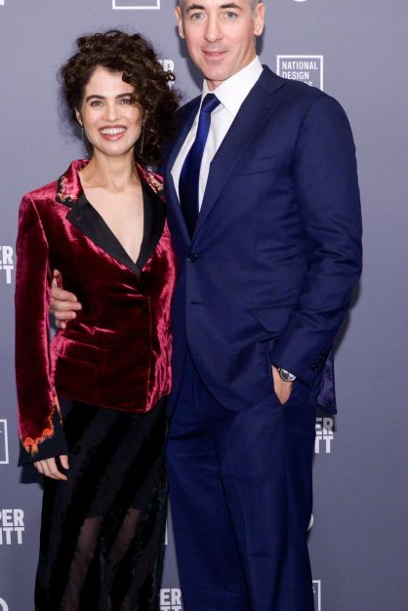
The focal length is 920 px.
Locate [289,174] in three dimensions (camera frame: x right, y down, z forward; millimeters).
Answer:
(206, -315, 2248)

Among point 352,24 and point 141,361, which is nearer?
point 141,361

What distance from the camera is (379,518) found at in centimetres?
315

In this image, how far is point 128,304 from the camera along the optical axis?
2268mm

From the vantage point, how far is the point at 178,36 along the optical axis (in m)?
2.99

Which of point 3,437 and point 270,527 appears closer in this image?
point 270,527

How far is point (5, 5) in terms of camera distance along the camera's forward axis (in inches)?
116

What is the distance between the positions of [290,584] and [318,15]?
5.84 feet

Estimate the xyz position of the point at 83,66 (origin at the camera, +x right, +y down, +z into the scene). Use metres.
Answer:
(-0.29, -0.58, 2.28)

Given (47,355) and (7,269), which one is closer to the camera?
(47,355)

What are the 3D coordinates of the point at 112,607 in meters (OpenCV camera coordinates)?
(-0.24, 0.79, 2.37)

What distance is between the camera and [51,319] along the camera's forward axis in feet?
10.0

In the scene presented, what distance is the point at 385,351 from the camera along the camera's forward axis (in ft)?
10.2

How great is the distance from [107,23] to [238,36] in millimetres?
799

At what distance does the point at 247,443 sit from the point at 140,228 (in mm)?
600

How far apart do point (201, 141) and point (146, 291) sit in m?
0.41

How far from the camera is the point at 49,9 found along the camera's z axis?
2.96 m

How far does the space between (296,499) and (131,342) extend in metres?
0.57

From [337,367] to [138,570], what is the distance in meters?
1.07

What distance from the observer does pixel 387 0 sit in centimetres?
301

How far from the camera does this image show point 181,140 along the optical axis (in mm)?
2474
